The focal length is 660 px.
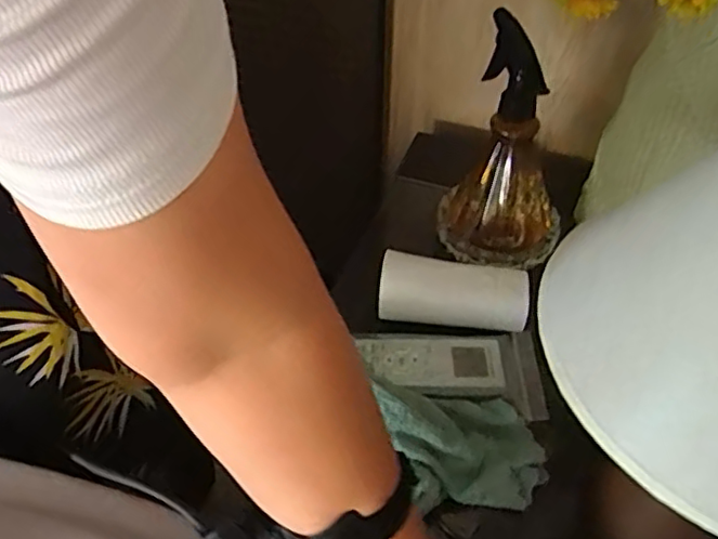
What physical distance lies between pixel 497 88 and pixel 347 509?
0.587 meters

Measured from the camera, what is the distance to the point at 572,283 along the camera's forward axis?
0.320 m

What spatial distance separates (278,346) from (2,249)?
1.006ft

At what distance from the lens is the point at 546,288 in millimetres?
332

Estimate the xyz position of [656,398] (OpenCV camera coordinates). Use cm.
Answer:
(12.2, 5.3, 26.5)

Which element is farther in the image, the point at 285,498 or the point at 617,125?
the point at 617,125

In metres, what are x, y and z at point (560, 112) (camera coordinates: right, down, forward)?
(0.233, -0.182, 0.757)

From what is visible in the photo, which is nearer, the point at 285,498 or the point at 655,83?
the point at 285,498

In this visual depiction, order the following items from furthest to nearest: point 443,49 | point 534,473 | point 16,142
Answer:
point 443,49 → point 534,473 → point 16,142

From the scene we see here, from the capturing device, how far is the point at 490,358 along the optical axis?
1.727 ft

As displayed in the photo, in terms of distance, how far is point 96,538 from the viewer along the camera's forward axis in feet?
1.418

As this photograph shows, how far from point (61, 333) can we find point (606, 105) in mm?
587

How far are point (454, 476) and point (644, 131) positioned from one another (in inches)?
12.50

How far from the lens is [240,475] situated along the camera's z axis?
0.322m

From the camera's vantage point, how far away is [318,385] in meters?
0.286

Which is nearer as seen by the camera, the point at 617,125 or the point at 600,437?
the point at 600,437

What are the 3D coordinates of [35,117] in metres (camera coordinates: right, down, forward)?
(-0.084, -0.039, 0.175)

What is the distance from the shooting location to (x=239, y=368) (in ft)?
0.900

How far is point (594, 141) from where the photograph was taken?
29.77 inches

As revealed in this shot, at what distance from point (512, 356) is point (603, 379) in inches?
10.12

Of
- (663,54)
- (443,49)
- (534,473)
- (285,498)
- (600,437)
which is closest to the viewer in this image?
(600,437)

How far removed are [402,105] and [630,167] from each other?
356 millimetres

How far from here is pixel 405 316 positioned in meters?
0.562
